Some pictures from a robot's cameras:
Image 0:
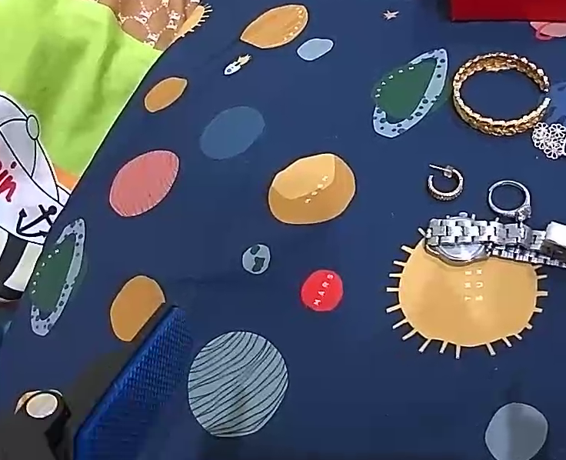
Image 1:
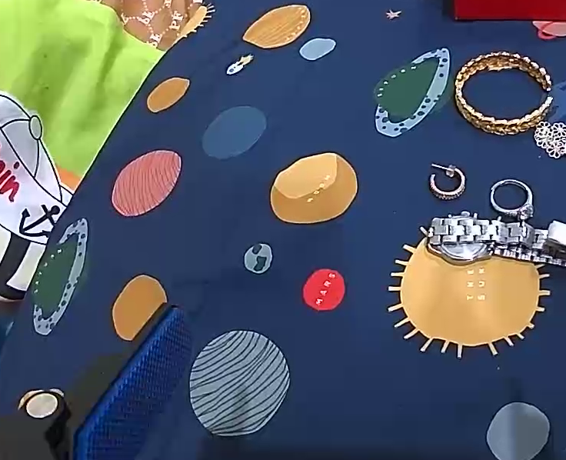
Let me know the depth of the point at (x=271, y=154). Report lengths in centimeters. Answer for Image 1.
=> 26.5
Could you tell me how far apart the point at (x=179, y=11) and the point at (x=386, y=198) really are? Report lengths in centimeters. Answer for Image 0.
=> 31.0
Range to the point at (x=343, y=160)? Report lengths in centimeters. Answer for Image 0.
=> 24.8
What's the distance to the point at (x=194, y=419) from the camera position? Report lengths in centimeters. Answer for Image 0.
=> 19.6
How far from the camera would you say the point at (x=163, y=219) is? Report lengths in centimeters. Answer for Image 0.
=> 26.1
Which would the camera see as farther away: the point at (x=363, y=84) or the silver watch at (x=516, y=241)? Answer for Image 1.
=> point at (x=363, y=84)
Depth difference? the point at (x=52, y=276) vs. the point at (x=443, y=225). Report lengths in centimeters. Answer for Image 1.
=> 6.0
